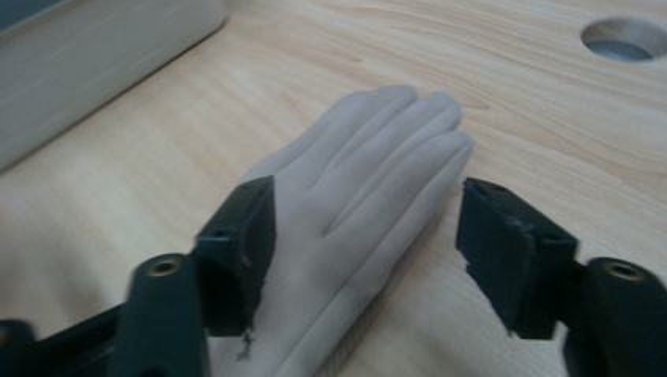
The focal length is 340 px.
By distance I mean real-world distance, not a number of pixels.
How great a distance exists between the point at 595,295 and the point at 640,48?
24.3cm

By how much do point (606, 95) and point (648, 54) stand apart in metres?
0.049

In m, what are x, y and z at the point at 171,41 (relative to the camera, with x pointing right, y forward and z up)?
(-0.135, 0.282, 0.122)

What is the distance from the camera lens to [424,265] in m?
0.160

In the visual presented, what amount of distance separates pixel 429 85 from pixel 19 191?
0.285 meters

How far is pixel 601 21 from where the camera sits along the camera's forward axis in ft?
0.783

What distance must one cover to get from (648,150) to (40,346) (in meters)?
0.248

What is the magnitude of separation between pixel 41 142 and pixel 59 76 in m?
0.052

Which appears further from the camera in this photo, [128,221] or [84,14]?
[84,14]

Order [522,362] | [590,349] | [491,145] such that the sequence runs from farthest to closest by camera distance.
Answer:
[491,145] > [522,362] > [590,349]

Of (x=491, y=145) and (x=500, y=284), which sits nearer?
(x=500, y=284)

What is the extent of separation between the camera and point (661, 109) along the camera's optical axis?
0.189m

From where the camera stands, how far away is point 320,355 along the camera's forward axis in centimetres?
12.7

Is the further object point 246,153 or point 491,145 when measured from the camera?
point 246,153

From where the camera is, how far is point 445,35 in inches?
10.11

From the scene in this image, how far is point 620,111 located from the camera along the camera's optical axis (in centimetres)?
19.2

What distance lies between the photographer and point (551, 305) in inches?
2.86

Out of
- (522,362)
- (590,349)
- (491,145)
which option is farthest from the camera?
(491,145)

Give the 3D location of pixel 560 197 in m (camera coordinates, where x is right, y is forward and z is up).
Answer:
(0.112, 0.168, -0.005)

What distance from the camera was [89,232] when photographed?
201 millimetres

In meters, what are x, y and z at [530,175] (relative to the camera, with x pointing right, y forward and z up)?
(0.103, 0.178, 0.007)

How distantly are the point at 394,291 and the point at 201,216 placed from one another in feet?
0.377

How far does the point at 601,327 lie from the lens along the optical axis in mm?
56
